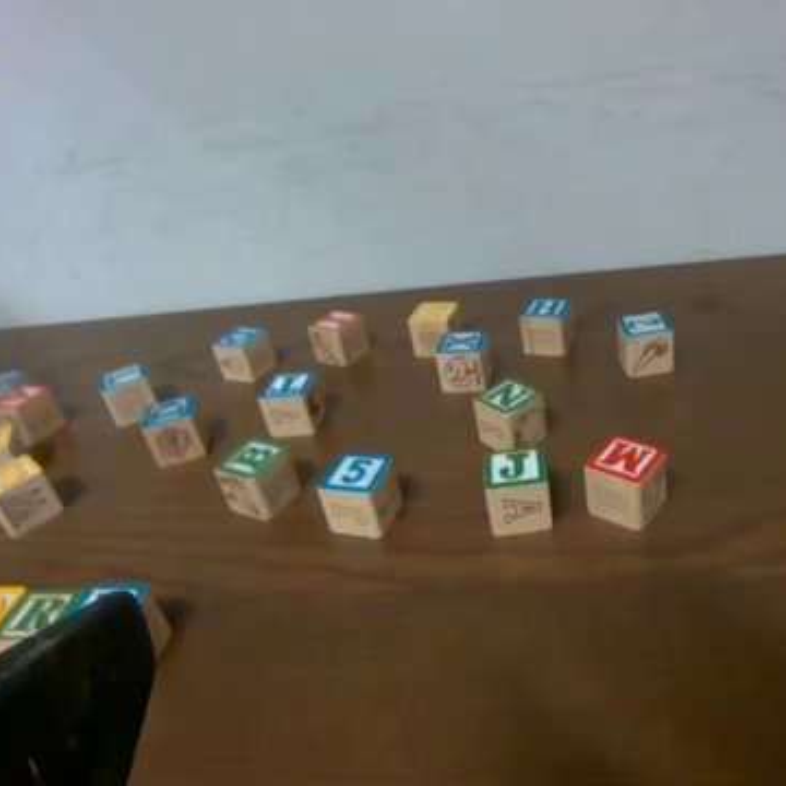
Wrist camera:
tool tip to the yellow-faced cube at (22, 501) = 40.6 cm
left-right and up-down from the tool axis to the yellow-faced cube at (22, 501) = left by 26.9 cm, down by 15.2 cm
